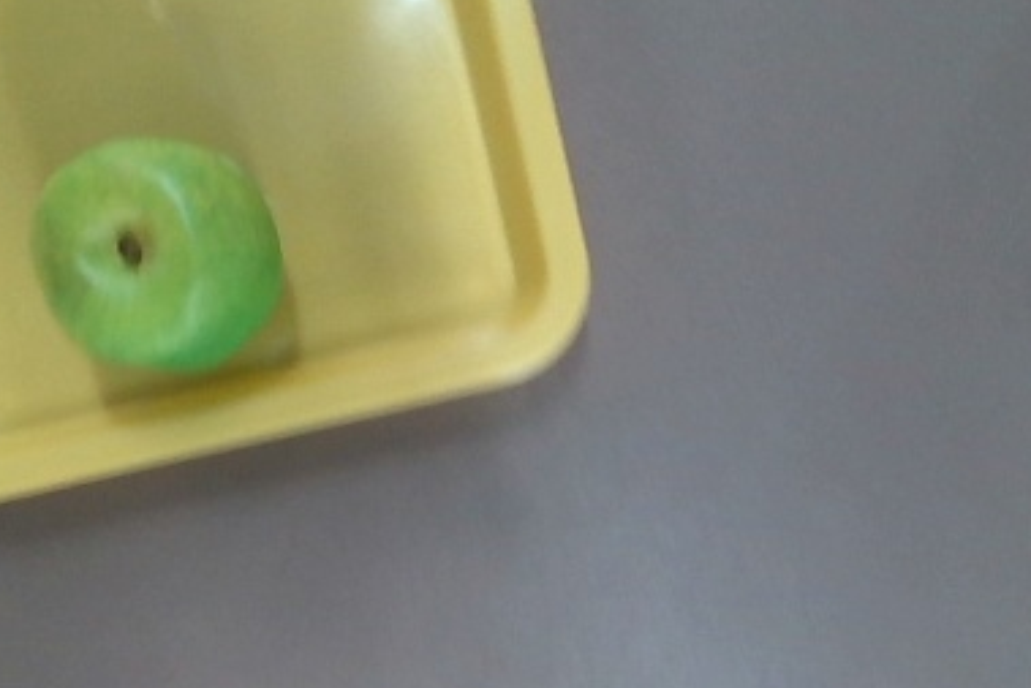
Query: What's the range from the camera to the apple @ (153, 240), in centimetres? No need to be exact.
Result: 32 cm
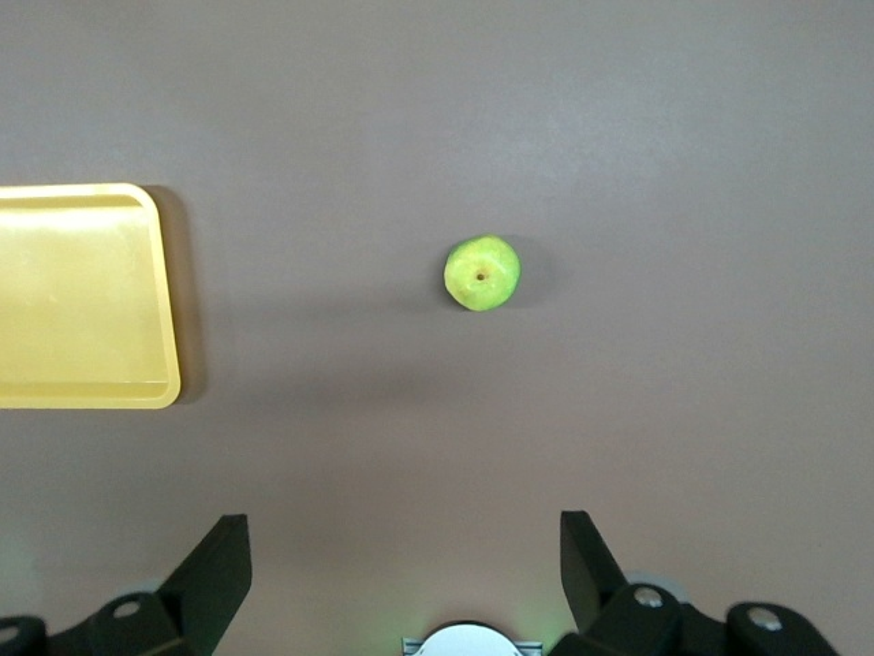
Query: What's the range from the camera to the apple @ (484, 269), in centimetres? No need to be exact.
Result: 52 cm
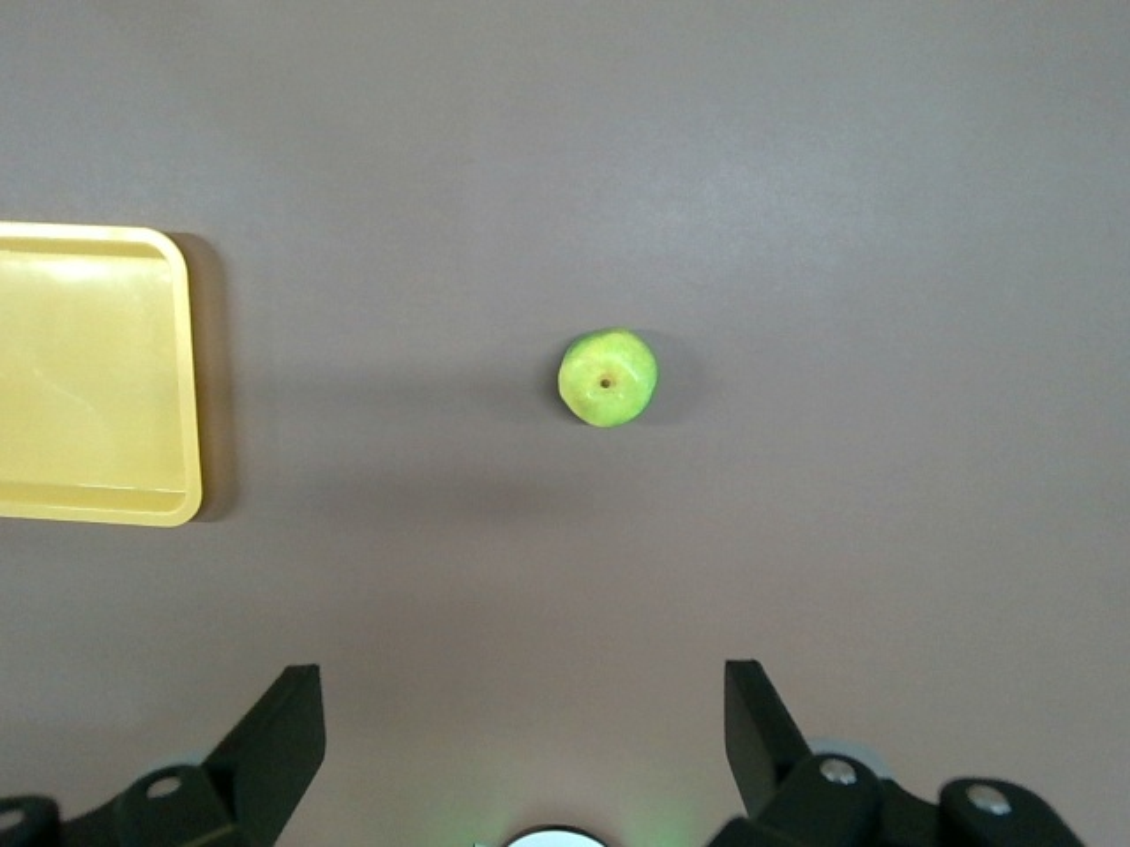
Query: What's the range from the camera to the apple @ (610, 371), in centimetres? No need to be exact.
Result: 52 cm
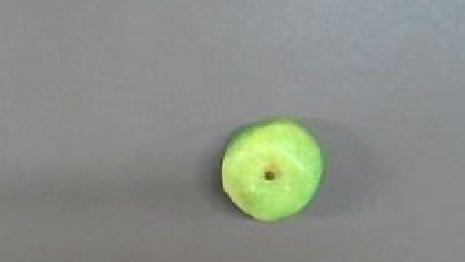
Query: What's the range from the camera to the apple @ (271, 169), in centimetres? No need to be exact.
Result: 52 cm
